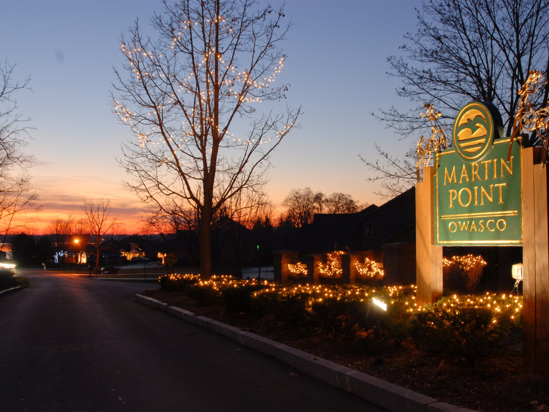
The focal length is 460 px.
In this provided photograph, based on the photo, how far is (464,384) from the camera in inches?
195

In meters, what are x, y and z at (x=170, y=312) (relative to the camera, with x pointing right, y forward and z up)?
(-2.72, 11.94, -2.78)

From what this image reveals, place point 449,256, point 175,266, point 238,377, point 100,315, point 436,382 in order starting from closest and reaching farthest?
point 436,382 → point 238,377 → point 100,315 → point 449,256 → point 175,266

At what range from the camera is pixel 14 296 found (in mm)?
18296

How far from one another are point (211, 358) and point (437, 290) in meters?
3.53

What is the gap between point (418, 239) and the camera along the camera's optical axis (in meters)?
6.89

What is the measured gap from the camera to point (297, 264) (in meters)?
18.3

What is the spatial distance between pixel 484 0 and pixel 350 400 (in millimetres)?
15205

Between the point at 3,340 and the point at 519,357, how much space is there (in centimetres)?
871

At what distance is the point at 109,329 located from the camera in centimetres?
966

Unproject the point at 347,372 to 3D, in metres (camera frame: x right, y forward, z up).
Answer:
(0.87, 5.47, -1.98)

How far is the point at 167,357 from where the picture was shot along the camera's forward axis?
7.15m

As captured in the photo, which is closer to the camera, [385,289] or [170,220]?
[385,289]

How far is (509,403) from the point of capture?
4376mm

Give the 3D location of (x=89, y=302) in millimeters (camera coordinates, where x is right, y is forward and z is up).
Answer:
(-6138, 15146, -3194)

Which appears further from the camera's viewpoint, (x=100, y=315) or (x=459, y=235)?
(x=100, y=315)

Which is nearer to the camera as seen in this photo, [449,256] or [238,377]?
[238,377]

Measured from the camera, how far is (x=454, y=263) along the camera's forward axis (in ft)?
46.3

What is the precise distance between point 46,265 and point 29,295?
6512cm

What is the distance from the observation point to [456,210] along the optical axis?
6.34m

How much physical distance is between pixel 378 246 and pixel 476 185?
1116 inches

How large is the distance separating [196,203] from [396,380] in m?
10.9

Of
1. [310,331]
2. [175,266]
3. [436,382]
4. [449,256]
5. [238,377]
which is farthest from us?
[175,266]
